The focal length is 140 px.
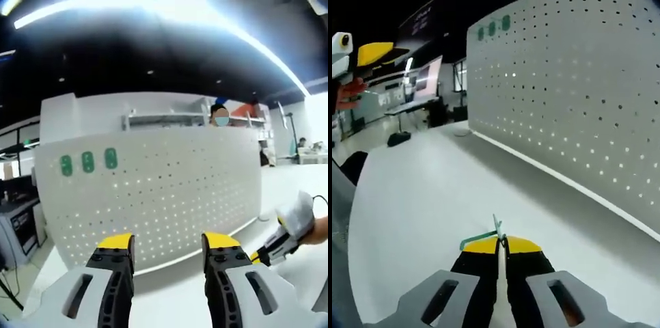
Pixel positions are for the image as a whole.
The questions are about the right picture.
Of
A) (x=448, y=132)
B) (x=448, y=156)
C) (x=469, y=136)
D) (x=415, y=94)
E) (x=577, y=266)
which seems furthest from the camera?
(x=415, y=94)

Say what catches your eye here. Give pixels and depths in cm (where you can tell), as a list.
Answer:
- white table [424,204]: 19.7 cm
- small green hook [486,236]
- plate [602,115]: 15.1 cm

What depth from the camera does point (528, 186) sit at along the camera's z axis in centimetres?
23.6

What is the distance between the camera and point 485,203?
20.3 cm

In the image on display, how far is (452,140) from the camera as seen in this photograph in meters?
0.421

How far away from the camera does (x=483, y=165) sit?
11.67 inches

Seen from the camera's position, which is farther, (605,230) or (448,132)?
(448,132)

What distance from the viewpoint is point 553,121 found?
22.3 cm

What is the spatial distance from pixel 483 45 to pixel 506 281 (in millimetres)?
458

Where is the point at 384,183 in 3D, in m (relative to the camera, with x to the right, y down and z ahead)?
(-0.235, 0.038, 0.237)

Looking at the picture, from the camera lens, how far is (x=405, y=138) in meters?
0.438

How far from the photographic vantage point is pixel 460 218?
0.178 metres

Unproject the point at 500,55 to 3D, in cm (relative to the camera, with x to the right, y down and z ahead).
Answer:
(0.7, -24.2, 25.7)

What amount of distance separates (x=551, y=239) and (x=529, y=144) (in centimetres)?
19.0

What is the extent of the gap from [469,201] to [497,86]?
258mm

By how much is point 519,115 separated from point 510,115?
2.7cm

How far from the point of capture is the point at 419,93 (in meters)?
0.752

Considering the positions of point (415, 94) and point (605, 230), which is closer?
point (605, 230)
